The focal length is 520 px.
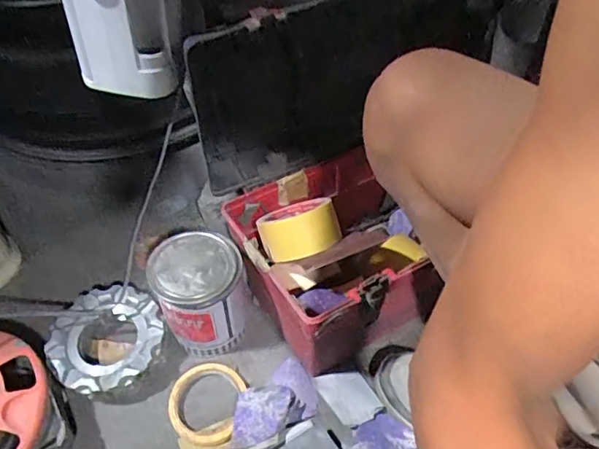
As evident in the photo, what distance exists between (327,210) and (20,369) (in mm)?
412

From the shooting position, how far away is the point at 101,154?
83.7 centimetres

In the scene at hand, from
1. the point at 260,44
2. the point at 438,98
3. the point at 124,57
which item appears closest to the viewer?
the point at 438,98

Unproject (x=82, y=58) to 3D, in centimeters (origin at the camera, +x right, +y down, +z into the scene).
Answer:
(-20.8, -15.9, 49.3)

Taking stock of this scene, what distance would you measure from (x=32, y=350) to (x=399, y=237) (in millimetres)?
451

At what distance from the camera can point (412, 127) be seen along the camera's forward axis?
0.390m

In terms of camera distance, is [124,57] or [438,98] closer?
[438,98]

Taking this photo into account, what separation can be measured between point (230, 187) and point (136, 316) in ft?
0.656

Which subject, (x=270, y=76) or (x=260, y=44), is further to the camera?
(x=270, y=76)

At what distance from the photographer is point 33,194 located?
2.600ft

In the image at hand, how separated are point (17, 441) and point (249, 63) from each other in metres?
0.454

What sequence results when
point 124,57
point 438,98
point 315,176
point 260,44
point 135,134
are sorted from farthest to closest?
point 135,134
point 315,176
point 260,44
point 124,57
point 438,98

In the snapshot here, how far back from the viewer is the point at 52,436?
53.3cm

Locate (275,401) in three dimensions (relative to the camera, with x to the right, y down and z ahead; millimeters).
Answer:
(-28, 208, 604)

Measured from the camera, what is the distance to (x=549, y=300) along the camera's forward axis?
0.224m

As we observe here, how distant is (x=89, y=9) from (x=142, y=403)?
1.421ft

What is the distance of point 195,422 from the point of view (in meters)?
0.616

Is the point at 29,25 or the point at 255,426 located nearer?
the point at 255,426

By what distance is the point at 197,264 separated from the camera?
0.578 m

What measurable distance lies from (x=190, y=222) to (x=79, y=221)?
16.2 cm

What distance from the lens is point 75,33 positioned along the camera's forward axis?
46.8 cm

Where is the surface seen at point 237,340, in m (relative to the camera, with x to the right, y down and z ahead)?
(-0.079, 0.148, 0.655)

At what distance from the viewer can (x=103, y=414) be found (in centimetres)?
60.2
